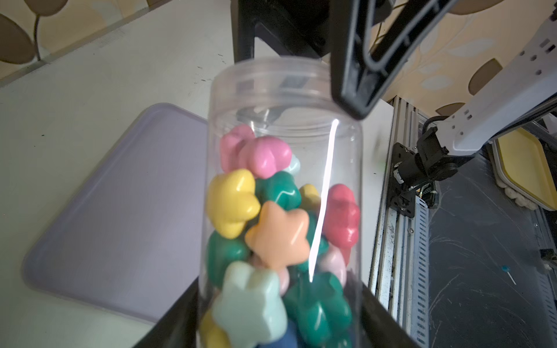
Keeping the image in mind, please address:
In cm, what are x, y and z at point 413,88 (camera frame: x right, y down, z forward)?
(43.5, -25.6, 62.6)

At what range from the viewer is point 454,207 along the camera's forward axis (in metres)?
0.513

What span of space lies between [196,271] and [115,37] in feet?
1.610

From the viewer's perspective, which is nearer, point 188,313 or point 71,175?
point 188,313

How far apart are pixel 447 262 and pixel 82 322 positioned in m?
0.644

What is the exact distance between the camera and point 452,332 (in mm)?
368

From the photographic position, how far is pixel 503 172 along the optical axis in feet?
1.971

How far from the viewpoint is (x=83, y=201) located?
0.927 feet

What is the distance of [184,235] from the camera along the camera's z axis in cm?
30.3

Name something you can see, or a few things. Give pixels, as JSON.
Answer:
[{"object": "candies", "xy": [277, 235]}]

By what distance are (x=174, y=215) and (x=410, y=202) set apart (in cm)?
50.5

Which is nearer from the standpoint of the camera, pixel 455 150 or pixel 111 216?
pixel 111 216

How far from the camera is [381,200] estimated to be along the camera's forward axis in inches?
18.05

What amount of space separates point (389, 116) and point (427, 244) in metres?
0.354

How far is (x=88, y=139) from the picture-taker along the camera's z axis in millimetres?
320

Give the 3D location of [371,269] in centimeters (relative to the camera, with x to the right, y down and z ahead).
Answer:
(18.1, 17.5, 37.6)

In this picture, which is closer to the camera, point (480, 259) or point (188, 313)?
point (188, 313)

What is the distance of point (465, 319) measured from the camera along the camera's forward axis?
0.387m
